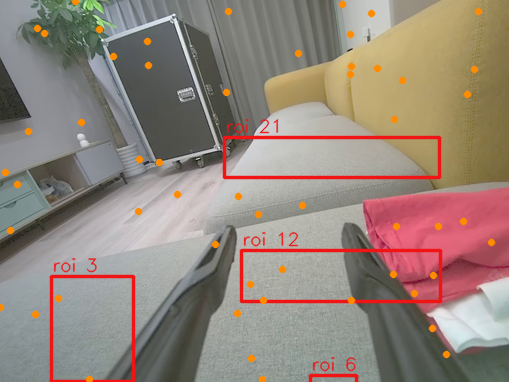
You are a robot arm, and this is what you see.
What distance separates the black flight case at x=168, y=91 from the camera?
2.58 m
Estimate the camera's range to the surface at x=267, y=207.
0.60 m
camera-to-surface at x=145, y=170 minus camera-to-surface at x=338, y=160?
2.85 m
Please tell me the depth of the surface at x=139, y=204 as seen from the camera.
2.17 m
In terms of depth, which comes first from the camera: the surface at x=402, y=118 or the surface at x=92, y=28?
the surface at x=402, y=118
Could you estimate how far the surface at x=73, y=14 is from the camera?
2.69 m
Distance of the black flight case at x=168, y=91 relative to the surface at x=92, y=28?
1.13 m
